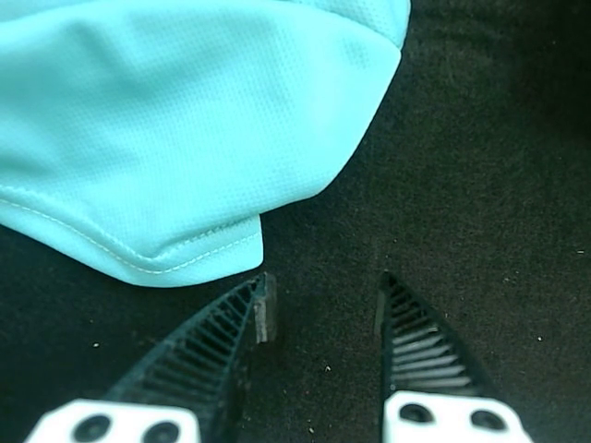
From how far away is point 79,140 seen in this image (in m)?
0.132

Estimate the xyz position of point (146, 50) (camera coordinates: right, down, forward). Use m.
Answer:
(-0.042, -0.048, 0.123)

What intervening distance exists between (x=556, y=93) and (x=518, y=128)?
0.058 feet

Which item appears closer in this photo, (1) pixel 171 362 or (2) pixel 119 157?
(1) pixel 171 362

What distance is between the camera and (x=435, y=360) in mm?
90

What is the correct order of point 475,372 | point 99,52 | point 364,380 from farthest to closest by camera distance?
point 364,380 → point 99,52 → point 475,372

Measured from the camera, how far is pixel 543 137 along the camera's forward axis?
0.495 feet

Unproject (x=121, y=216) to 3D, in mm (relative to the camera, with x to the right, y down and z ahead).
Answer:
(-54, 0, 135)

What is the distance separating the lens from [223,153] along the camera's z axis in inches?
5.16

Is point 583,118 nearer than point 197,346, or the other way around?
point 197,346

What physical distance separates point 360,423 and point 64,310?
0.393ft

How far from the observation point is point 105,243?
136 mm

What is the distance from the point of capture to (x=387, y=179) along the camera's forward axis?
150mm

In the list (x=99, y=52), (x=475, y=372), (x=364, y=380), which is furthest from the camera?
(x=364, y=380)

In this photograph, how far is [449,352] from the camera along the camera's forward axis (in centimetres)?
9.2

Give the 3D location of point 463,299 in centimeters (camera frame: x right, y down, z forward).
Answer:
(6.6, 3.2, 16.0)

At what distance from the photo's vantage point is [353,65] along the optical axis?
0.126m

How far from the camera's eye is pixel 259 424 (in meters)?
0.163

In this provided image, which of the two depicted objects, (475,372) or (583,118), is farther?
(583,118)

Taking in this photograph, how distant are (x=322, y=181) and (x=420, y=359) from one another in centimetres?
5.9

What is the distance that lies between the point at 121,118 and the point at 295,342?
0.099 m

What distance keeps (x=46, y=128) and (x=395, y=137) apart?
0.114 m

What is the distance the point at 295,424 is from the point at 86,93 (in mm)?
139
